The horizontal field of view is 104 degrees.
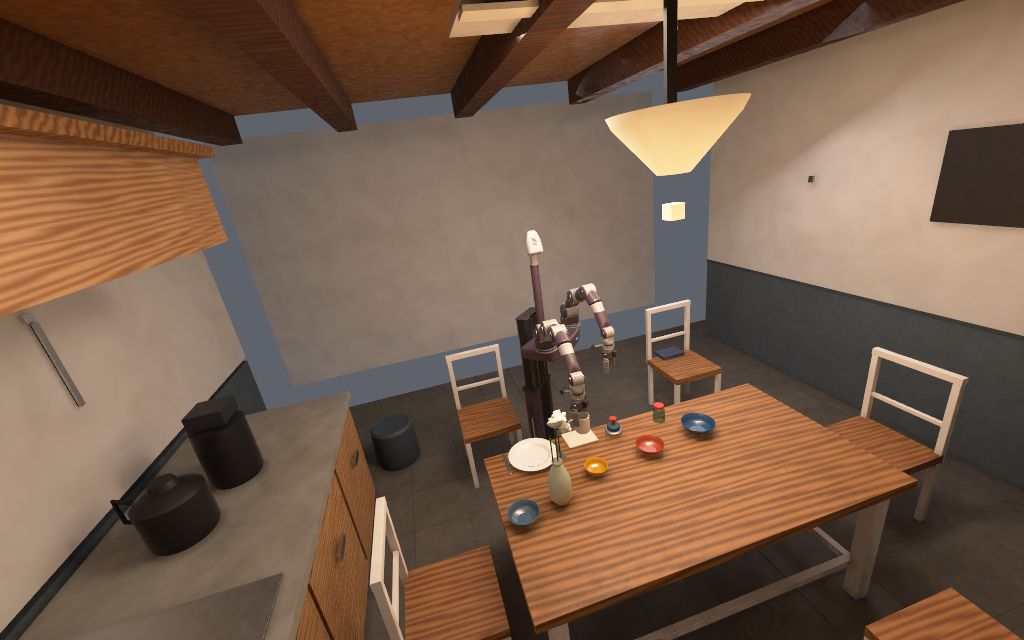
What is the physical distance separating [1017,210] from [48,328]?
510.0cm

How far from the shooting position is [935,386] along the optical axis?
286.0 cm

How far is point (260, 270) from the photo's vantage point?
4.859 m

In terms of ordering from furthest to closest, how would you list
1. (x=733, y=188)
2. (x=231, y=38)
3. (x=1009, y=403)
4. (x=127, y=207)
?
(x=733, y=188), (x=1009, y=403), (x=127, y=207), (x=231, y=38)

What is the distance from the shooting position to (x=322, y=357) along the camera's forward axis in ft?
17.600

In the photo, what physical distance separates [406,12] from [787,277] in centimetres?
380.5

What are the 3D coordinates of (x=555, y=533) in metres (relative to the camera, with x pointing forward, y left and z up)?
(1.800, -0.193, -0.948)

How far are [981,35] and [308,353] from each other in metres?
6.436

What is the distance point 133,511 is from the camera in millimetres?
1732

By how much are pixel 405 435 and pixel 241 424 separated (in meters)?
1.482

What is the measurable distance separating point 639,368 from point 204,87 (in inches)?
172.26

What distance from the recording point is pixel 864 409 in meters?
2.632

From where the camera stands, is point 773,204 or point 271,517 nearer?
point 271,517

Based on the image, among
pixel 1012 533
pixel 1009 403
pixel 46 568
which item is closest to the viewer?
pixel 46 568

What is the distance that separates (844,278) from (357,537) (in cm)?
411.2

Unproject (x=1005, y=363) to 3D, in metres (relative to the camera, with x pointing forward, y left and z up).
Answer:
(2.481, -3.019, -0.266)

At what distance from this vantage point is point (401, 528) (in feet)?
9.585

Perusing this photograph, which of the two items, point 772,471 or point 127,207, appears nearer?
point 127,207

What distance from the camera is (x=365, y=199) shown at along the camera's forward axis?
491.3 cm

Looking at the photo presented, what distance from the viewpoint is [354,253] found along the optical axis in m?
5.069

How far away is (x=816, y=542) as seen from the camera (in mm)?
2401

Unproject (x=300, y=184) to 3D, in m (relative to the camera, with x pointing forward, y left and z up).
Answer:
(4.691, 2.447, 1.567)

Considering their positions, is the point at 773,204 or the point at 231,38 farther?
the point at 773,204
